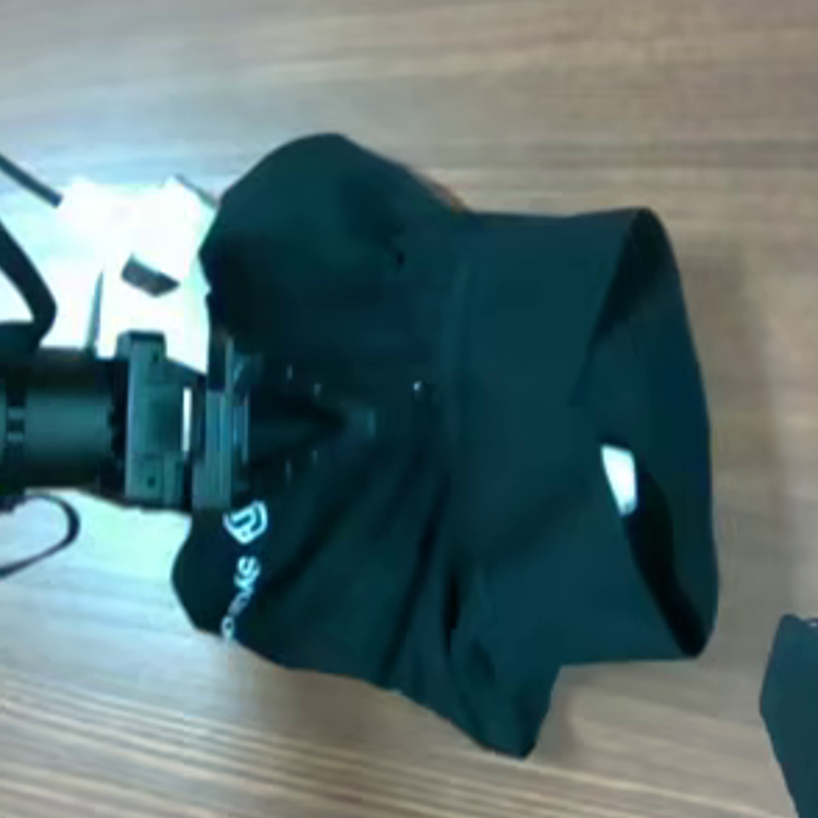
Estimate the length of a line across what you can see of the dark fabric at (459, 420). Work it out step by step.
True span: about 22.0 cm
Endpoints: (434, 710), (477, 216)
Apparent span = sqrt((477 - 434)^2 + (710 - 216)^2) = 496 px
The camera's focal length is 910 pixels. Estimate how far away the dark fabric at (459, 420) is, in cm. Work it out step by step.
Distance = focal length * true span / apparent span = 910 * 22.0 / 496 = 40.4 cm
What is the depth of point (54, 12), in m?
0.572
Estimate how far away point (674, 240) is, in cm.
41.2
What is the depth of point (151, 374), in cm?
31.7
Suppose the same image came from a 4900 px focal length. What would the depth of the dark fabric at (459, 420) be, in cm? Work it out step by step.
Distance = focal length * true span / apparent span = 4900 * 22.0 / 496 = 217.3 cm
